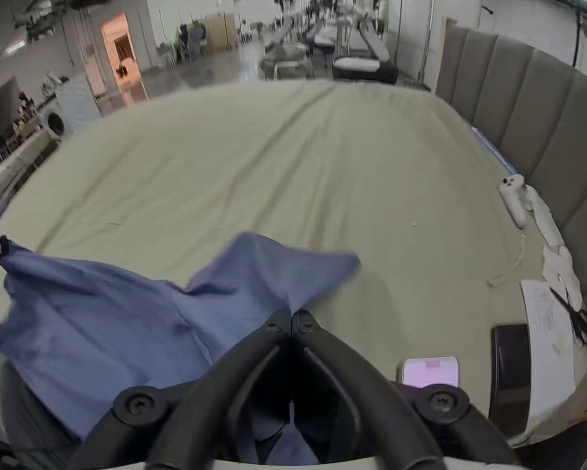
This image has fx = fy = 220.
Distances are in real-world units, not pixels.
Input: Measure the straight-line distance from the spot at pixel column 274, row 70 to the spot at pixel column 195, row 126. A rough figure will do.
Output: Just about 95 centimetres.
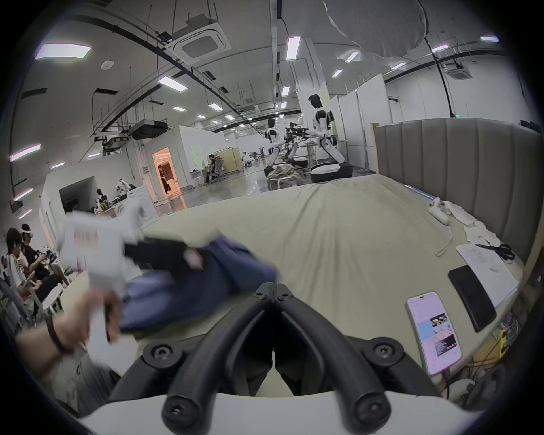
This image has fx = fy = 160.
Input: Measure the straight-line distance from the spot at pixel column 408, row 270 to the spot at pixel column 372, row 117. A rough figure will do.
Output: Just about 310 centimetres.
